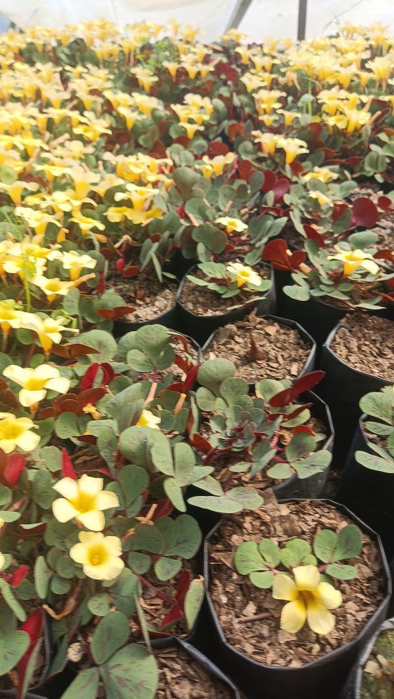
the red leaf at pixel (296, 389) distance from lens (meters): 0.539
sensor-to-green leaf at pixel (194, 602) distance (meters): 0.432
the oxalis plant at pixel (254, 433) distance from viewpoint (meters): 0.515
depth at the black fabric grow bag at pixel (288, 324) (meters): 0.674
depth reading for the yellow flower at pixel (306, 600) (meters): 0.439
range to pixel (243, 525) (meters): 0.503
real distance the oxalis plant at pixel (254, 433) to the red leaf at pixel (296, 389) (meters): 0.052
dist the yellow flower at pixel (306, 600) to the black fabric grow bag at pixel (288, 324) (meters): 0.298
